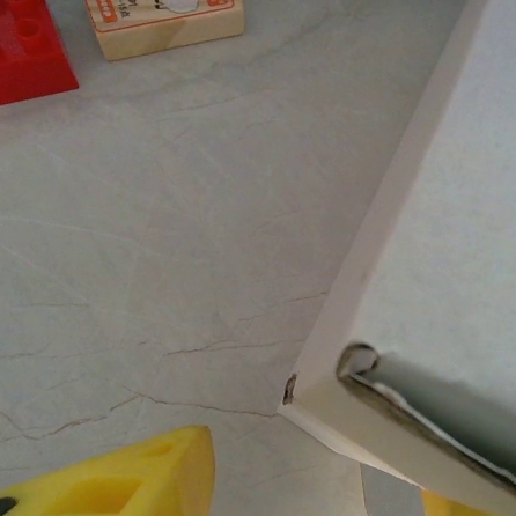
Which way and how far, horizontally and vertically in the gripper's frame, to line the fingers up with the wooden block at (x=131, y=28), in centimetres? 7 to the left, then 8 up
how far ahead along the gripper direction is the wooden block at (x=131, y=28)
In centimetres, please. 13
